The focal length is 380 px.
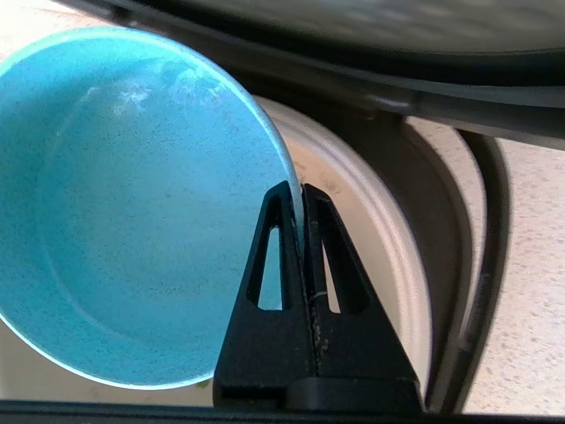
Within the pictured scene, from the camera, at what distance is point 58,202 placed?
0.171 metres

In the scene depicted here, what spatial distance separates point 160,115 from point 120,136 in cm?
2.2

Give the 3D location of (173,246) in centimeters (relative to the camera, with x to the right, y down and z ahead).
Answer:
(-5.1, 1.6, 17.5)

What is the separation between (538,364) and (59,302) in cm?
37.2

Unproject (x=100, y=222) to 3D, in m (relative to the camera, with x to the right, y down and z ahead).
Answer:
(-0.087, 0.005, 0.174)

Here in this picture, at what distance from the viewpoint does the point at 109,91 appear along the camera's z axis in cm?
15.6

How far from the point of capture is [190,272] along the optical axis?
17.5 centimetres

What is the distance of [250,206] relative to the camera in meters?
0.165

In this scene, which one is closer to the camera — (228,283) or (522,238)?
(228,283)

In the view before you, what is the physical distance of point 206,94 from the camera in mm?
154

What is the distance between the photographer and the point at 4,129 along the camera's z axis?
0.145 metres

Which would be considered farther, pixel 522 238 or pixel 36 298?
pixel 522 238

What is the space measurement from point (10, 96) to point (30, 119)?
15 mm

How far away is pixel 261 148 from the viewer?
15.7cm

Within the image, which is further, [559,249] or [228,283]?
[559,249]

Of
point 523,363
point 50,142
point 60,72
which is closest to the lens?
point 60,72

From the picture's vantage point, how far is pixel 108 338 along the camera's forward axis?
16.3 centimetres

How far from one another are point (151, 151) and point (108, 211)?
0.036m

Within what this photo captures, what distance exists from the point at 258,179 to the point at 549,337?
0.322 m

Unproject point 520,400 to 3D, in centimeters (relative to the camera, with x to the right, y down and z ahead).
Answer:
(20.1, 16.0, 32.8)

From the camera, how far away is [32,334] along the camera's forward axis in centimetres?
14.5

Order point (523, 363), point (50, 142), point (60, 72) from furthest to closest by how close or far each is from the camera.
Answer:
1. point (523, 363)
2. point (50, 142)
3. point (60, 72)
